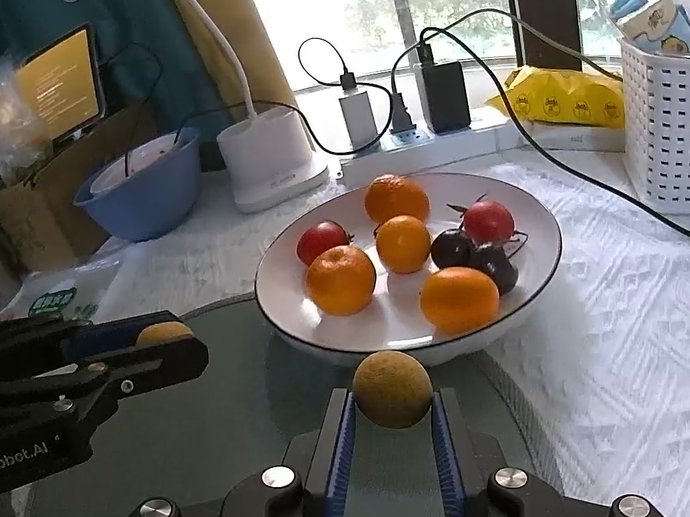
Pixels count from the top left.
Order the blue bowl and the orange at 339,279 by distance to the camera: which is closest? The orange
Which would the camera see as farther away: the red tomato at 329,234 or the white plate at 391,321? The red tomato
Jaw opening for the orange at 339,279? 3.7 centimetres
